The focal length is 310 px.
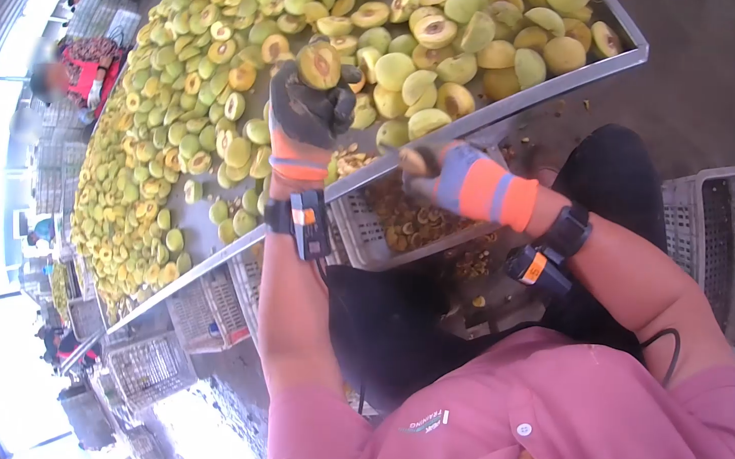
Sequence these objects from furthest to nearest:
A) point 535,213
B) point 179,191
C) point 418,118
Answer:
point 179,191 → point 418,118 → point 535,213

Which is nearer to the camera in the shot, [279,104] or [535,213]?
[535,213]

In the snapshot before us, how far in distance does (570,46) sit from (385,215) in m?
0.595

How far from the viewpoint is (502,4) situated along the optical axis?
0.999ft

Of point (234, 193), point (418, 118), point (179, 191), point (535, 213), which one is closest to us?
point (535, 213)

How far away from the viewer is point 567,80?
0.293 meters

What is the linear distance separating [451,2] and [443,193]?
0.289 metres

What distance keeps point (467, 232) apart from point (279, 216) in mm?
371

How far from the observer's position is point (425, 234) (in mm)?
757

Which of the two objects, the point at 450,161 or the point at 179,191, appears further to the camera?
the point at 179,191

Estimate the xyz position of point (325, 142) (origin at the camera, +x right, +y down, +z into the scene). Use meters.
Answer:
(-0.049, -0.098, 0.342)

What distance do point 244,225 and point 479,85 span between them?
1.598 feet

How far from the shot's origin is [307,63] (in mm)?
292

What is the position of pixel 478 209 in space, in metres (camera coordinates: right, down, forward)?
(0.105, -0.019, 0.283)

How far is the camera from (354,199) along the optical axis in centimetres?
73.6

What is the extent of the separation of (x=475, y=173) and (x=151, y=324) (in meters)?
2.323

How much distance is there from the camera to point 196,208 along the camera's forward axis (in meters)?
0.710

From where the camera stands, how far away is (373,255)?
0.696 metres

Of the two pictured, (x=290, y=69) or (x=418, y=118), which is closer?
(x=290, y=69)

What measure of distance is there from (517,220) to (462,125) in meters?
0.153

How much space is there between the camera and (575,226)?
235 mm

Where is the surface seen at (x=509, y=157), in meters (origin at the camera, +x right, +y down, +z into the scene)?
(0.376, -0.193, 0.752)

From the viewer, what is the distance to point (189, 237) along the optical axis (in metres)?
0.740
